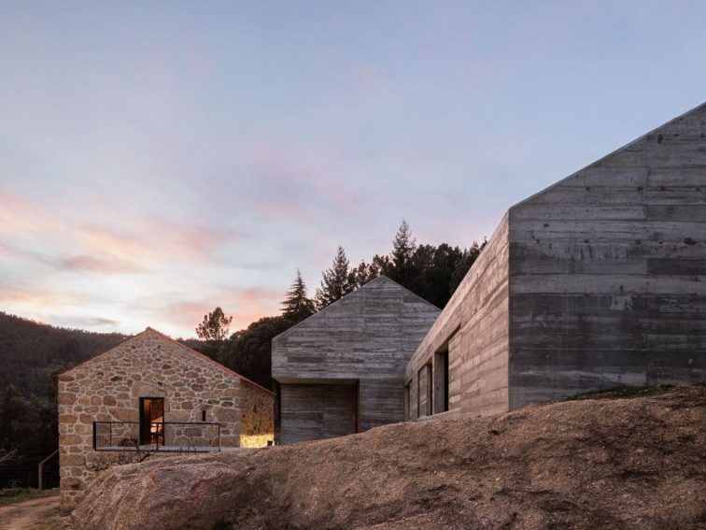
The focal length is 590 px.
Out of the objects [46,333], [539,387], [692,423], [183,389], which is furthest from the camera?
[46,333]

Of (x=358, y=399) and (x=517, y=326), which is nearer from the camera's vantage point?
(x=517, y=326)

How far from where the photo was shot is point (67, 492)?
1610 cm

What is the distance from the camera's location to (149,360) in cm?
1749

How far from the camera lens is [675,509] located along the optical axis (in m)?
3.14

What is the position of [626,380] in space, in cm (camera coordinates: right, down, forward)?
(242, 103, 523)

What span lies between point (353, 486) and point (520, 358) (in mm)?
1868

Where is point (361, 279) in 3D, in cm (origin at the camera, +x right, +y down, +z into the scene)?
(72, 114, 4766)

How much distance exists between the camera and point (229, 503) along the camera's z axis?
512 centimetres

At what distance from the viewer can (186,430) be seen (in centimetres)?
1719

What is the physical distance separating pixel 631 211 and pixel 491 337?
5.91ft

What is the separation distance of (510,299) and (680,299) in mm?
1580

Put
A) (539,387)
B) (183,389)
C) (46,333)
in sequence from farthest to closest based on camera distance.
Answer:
(46,333)
(183,389)
(539,387)

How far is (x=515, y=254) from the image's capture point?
546cm

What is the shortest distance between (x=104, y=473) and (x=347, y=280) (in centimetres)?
4221

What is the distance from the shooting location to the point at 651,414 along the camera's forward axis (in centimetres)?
390

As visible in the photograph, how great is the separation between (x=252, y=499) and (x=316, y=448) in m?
0.72

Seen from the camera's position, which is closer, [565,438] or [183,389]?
[565,438]

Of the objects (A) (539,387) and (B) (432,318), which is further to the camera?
(B) (432,318)

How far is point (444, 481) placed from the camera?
409 cm

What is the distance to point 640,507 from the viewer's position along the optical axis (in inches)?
127

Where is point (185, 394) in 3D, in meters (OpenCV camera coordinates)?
(-4.95, 3.84, 17.38)

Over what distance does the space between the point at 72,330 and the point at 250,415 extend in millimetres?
34605
